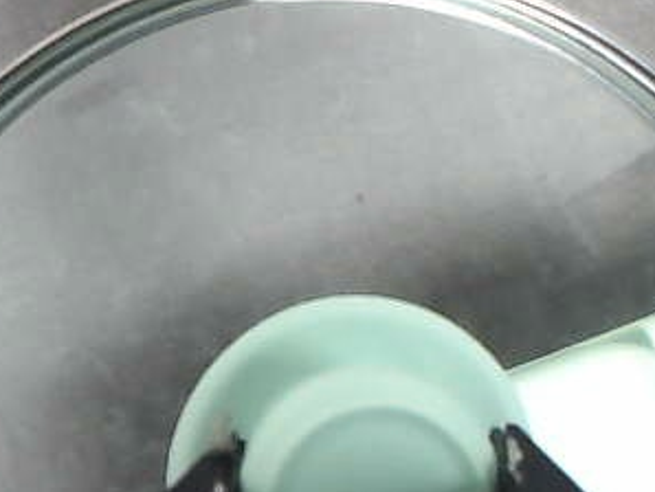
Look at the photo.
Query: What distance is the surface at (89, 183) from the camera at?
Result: 0.399 m.
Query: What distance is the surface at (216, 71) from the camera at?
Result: 0.410 m.
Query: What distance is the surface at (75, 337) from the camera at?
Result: 0.389 m.
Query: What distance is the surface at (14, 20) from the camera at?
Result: 0.411 m.
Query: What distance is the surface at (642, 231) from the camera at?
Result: 0.410 m.
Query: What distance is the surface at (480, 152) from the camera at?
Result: 0.413 m.
